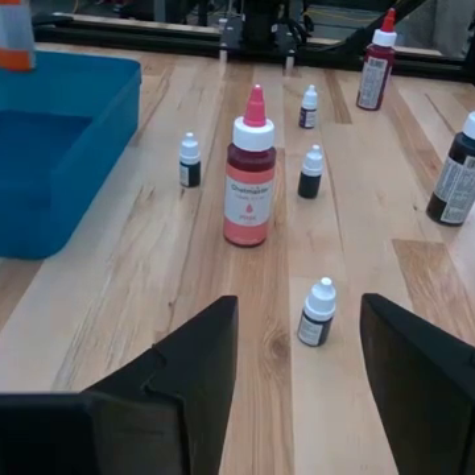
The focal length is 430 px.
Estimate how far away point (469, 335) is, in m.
0.290
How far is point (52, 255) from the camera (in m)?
0.311
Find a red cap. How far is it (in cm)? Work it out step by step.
Pixel: (253, 116)
Endpoints: (254, 86), (254, 126)
Size in pixels = 126 - 86 = 40 px
True size ≈ 2.6 cm
Depth = focal length × true size / size in pixels = 430 × 2.6 / 40 = 27.9 cm
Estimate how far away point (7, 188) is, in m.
0.262
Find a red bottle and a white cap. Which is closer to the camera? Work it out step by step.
Red bottle: pixel (251, 157), depth ≈ 29.0 cm
White cap: pixel (318, 309), depth ≈ 25.1 cm
Compare the depths: 25.1 < 29.0
Closer to the camera: white cap
